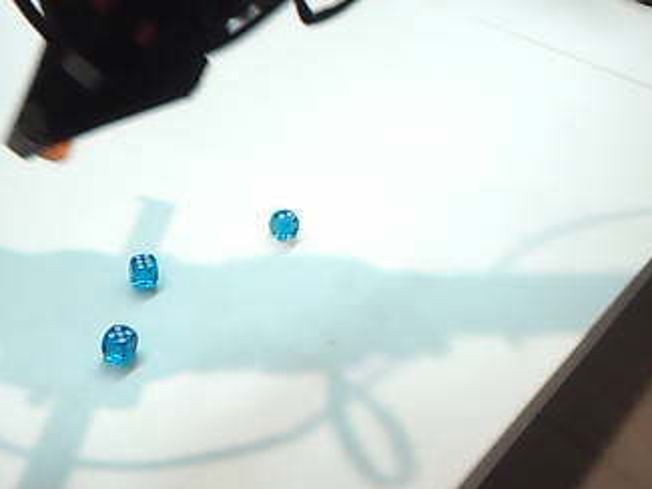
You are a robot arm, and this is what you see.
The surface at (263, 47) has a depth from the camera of 63.1 cm.
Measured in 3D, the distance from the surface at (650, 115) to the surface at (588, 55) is 8.7 cm.
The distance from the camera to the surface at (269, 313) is 41.8 cm.
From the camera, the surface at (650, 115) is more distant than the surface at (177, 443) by 27.1 cm.
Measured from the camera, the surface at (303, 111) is 56.7 cm away.
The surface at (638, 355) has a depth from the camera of 155.5 cm.
